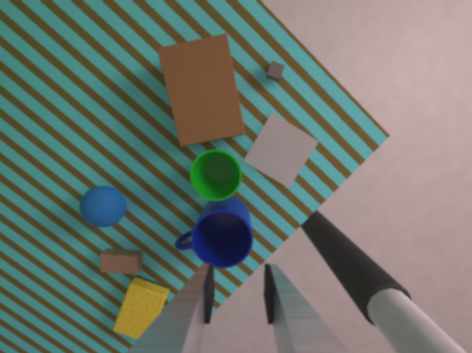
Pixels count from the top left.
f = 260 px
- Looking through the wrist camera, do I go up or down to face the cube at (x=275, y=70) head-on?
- Shift up, then it points at the cube at (x=275, y=70).
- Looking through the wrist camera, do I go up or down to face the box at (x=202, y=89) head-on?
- Shift up, then it points at the box at (x=202, y=89).
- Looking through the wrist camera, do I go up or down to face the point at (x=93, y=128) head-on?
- Shift up, then it points at the point at (x=93, y=128).
